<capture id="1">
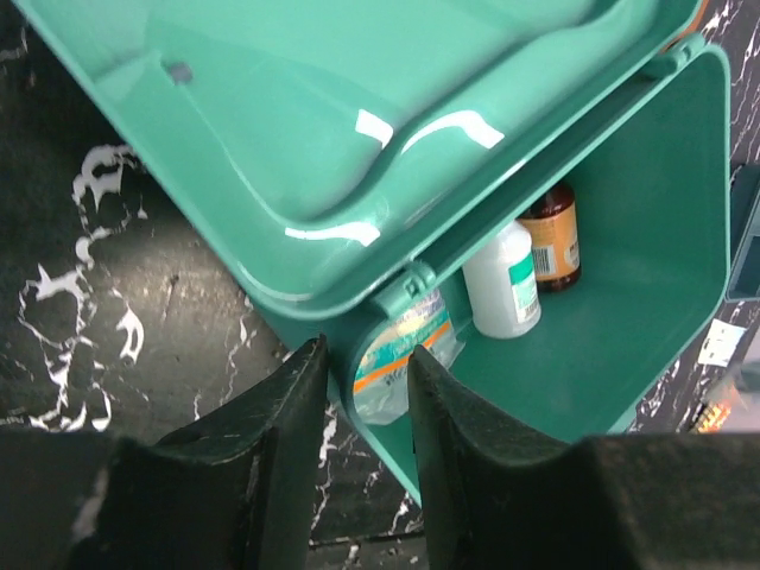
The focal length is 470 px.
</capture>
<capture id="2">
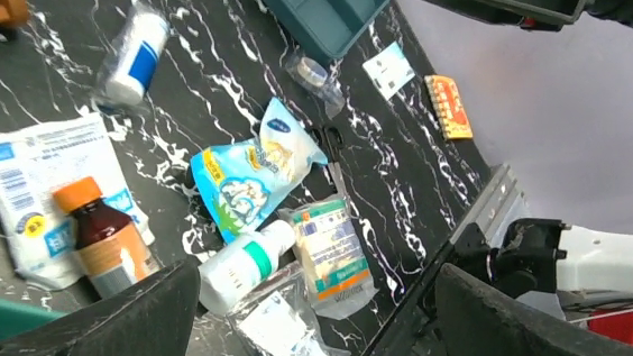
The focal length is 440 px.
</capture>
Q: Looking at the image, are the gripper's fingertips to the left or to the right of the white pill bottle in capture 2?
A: right
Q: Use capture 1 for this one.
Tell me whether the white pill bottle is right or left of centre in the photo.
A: right
